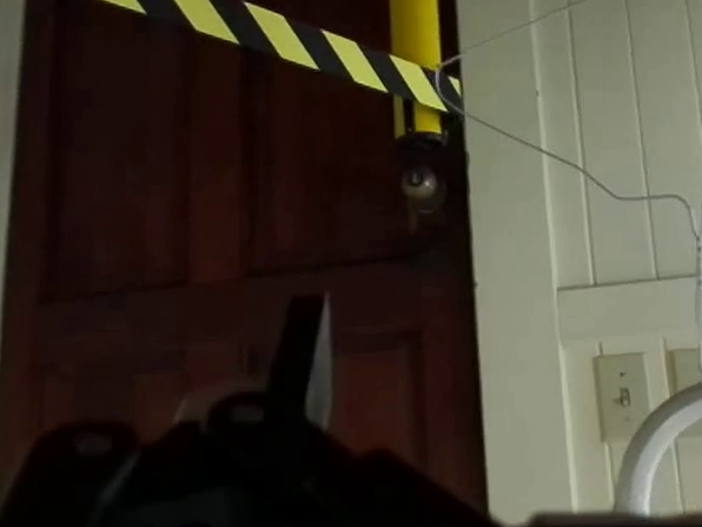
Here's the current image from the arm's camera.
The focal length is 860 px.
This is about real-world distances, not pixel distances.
Between the point at x=675, y=221 and the point at x=85, y=333, the distance is 3.2 ft.
Of the point at x=443, y=177 and the point at x=130, y=222, the lower depth value goes to the point at x=443, y=177.
From the point at x=483, y=429 to the point at x=443, y=177 it is 1.2 ft.
The vector from the point at x=271, y=318 to the point at x=130, y=222 has a length of 1.1 ft.
Looking through the camera, the point at x=483, y=429 is about 4.0 ft away.
